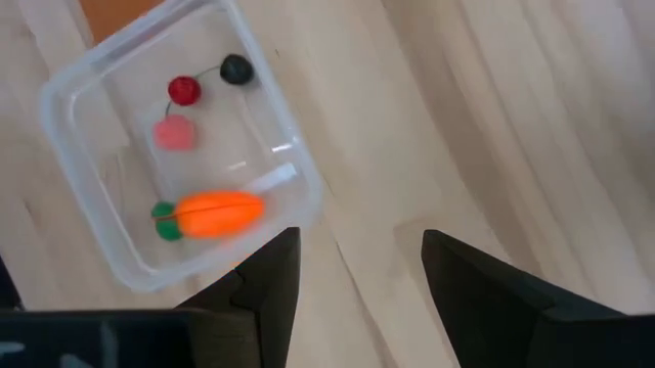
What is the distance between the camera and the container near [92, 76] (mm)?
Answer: 240 mm.
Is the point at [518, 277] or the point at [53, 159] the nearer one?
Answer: The point at [518, 277].
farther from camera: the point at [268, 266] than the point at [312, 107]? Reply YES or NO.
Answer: NO.
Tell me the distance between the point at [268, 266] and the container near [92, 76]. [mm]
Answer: 246 mm.
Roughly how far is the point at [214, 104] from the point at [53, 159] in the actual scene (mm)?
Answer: 176 mm.
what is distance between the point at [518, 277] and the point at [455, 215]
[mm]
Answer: 202 mm.
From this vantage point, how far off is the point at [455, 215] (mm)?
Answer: 266 mm.
